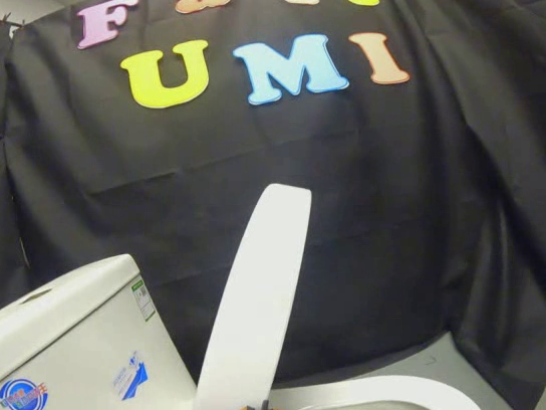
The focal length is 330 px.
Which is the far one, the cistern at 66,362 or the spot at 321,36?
The spot at 321,36
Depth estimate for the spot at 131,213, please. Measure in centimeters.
Approx. 103.4 cm
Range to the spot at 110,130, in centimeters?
Approx. 105.3 cm
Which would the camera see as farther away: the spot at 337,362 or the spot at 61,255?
The spot at 337,362
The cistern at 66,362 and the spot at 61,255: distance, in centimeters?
Approx. 83.6 cm
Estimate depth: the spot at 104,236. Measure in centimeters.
Approx. 101.3 cm
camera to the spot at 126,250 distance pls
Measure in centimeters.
Approx. 102.0 cm
